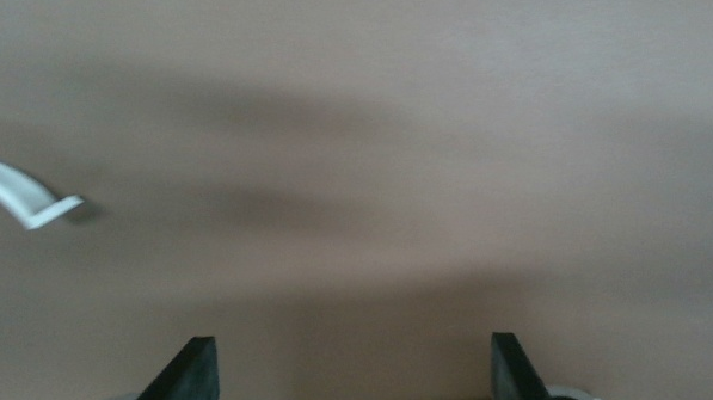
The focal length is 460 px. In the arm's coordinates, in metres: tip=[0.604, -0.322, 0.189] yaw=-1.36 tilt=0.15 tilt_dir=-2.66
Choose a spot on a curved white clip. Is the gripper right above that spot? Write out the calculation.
Curved white clip: at (25, 198)
Spot straight below the gripper: (361, 191)
Offset right in the image ≈ -0.241 m
Offset up in the image ≈ 0.006 m
Image right, in the arm's axes = (cos(yaw), sin(yaw)) = (cos(-1.36), sin(-1.36)) = (0.209, -0.978)
Image up, in the arm's axes = (-sin(yaw), cos(yaw)) = (0.978, 0.209)
Move = offset right × image right + offset up × image up = -0.241 × (0.209, -0.978) + 0.006 × (0.978, 0.209) = (-0.045, 0.237) m
Goal = tip + move = (0.604, -0.322) + (-0.045, 0.237) = (0.559, -0.085) m
Distance to move = √((-0.045)² + 0.237²) = 0.241 m
Lined up (within 0.02 m)? 0.241 ≥ 0.02, so no
